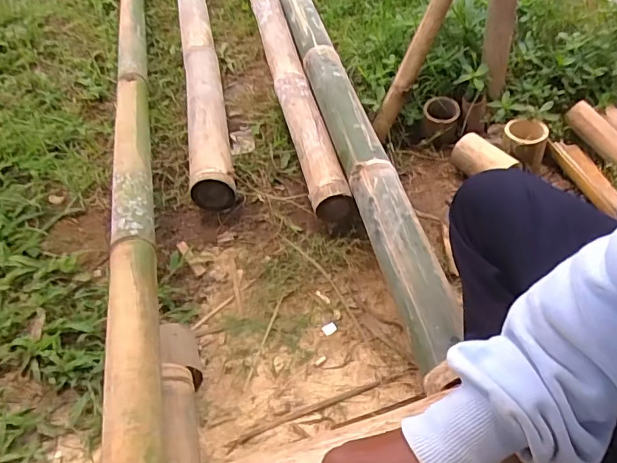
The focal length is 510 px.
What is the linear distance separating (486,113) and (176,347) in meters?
0.754

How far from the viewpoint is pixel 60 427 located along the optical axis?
0.702m

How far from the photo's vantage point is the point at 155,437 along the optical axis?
0.496 meters

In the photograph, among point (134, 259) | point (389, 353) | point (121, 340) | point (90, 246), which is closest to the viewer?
point (121, 340)

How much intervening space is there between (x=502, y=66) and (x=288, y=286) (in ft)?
2.013

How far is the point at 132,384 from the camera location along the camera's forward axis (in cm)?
52.6

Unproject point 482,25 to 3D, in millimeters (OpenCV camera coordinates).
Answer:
(379, -449, 1069)

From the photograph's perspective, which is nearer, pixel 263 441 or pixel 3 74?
pixel 263 441

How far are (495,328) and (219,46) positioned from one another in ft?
3.524

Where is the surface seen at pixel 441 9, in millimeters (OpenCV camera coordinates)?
(247, -411, 912)

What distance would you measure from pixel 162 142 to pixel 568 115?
85.9cm

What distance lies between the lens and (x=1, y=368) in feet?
2.525

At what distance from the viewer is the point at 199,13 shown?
4.314 ft

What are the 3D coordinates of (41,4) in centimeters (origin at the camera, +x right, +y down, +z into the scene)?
(-75.5, -64.6, 148.8)

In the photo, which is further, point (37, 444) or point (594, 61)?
point (594, 61)

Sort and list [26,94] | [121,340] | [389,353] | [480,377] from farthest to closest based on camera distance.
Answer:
1. [26,94]
2. [389,353]
3. [121,340]
4. [480,377]

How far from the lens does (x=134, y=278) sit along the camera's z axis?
2.095ft

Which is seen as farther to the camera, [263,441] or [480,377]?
[263,441]

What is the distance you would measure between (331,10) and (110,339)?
1.059 meters

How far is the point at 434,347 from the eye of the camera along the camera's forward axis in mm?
586

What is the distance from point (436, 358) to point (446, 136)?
0.607 m

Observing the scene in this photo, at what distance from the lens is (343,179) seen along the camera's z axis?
885 mm

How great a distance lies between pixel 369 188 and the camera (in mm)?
810
